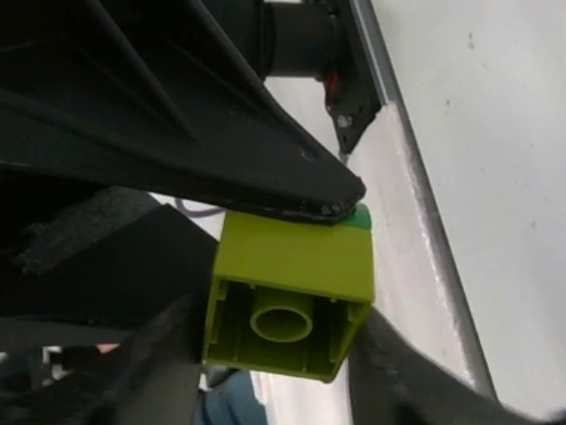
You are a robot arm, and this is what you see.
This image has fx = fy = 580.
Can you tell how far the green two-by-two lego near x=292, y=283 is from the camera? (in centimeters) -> Approx. 11.0 cm
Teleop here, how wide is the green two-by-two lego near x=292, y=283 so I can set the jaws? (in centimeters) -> Approx. 3.0 cm
